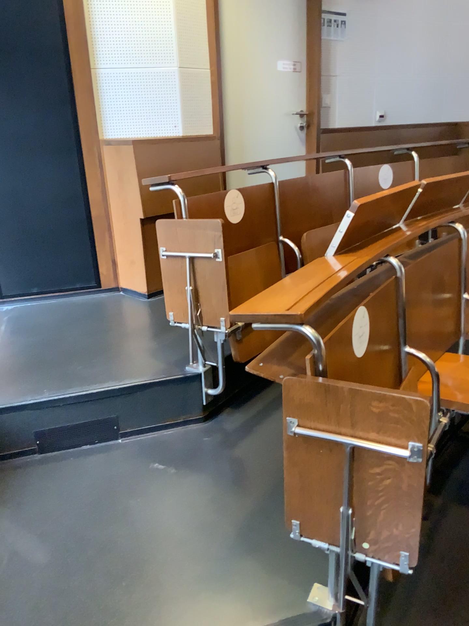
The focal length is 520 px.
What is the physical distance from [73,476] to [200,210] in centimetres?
110

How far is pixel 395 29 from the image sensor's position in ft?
13.4

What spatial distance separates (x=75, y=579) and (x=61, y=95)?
2385mm

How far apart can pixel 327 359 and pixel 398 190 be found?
2.74 ft

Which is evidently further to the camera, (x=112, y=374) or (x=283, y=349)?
(x=112, y=374)

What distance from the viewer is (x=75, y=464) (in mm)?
1911

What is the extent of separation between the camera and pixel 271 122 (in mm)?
3633

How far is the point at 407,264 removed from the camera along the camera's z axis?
1.86 m

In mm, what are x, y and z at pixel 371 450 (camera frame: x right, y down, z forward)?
(282, 294, 1059)

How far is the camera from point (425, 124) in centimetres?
443

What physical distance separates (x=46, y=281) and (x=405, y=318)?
2.12 metres

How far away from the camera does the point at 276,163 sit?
3697 millimetres

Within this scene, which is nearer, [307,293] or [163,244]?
[307,293]

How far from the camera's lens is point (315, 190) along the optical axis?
271cm

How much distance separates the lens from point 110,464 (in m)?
1.91

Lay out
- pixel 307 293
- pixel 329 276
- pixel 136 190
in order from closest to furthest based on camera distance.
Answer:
pixel 307 293
pixel 329 276
pixel 136 190

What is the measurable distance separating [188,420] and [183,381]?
183 mm

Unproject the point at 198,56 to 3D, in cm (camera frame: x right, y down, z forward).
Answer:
(-21, -146, 304)

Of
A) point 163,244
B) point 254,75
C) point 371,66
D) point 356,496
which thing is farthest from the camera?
point 371,66

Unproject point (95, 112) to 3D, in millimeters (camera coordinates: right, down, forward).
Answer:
(-764, -1070, 2867)

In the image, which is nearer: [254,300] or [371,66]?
[254,300]

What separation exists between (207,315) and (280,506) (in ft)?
2.34

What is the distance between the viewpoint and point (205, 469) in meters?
1.86
